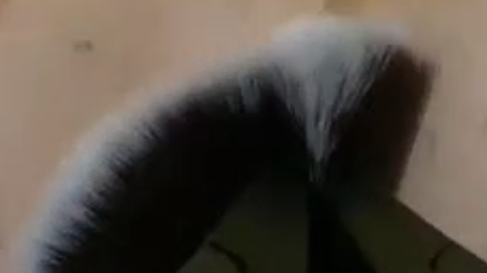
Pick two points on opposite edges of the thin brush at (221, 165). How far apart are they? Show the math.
True span ~ 6.9 cm
Opposite edges: (25, 261), (431, 64)
Span in the image = sqrt((431 - 25)**2 + (261 - 64)**2) = 451 px
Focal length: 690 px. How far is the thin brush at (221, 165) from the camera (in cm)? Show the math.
Distance from the camera = focal length * true span / span in the image = 690 * 6.9 / 451 = 10.6 cm
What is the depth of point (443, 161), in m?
0.116
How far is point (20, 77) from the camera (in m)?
0.099
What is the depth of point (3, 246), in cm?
9.8
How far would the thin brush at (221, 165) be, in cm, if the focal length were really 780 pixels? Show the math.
Distance from the camera = focal length * true span / span in the image = 780 * 6.9 / 451 = 11.9 cm
